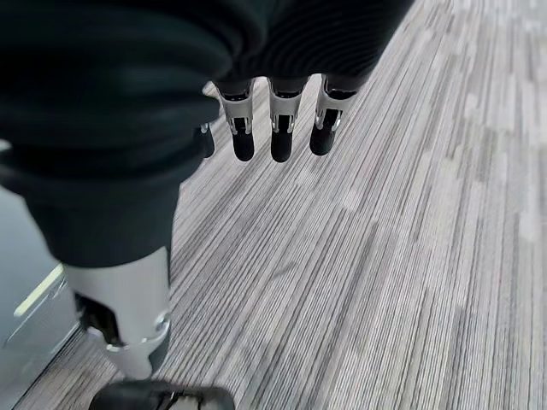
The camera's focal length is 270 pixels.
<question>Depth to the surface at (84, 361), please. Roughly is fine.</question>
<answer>The estimated depth of the surface at (84, 361) from the camera is 36 cm.</answer>
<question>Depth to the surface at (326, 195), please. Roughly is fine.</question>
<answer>The estimated depth of the surface at (326, 195) from the camera is 53 cm.</answer>
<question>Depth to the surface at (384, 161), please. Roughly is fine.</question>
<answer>The estimated depth of the surface at (384, 161) from the camera is 58 cm.</answer>
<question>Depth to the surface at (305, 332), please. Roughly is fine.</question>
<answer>The estimated depth of the surface at (305, 332) from the camera is 40 cm.</answer>
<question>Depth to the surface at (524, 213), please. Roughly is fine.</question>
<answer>The estimated depth of the surface at (524, 213) from the camera is 52 cm.</answer>
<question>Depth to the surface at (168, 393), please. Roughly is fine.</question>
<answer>The estimated depth of the surface at (168, 393) from the camera is 28 cm.</answer>
